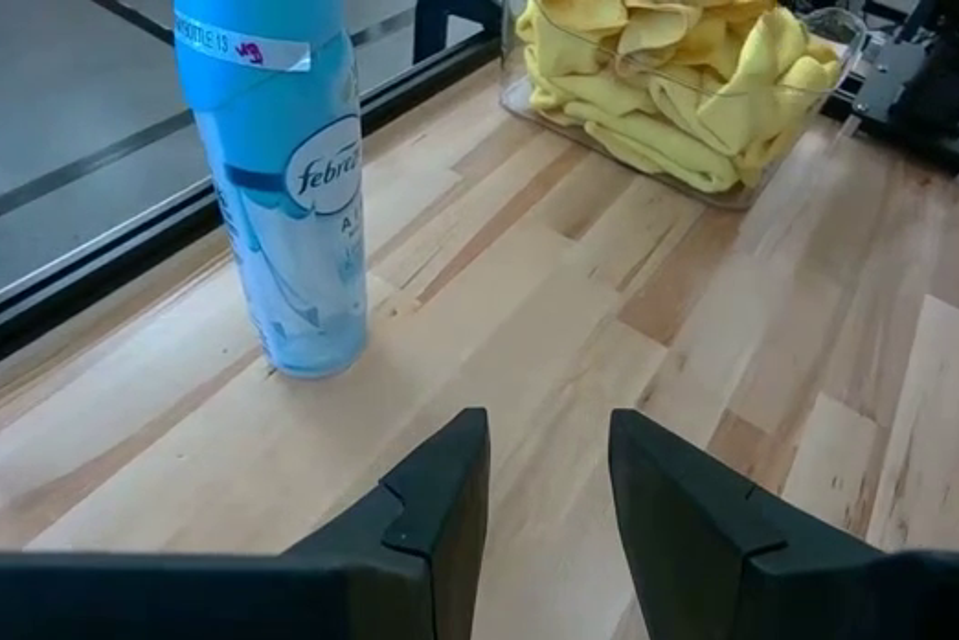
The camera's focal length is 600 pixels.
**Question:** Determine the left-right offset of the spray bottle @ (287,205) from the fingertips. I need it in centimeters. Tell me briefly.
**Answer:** For the spray bottle @ (287,205): 9.2 centimetres to the left.

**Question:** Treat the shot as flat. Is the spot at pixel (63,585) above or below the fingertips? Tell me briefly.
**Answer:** The spot at pixel (63,585) appears below the fingertips in the shot.

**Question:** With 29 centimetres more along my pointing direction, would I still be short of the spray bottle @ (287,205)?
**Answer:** No

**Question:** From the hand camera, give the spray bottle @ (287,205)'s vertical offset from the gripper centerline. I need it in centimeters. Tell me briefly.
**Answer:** I'd say 2.5 centimetres up.

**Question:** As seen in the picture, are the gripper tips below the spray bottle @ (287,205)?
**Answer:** Yes.

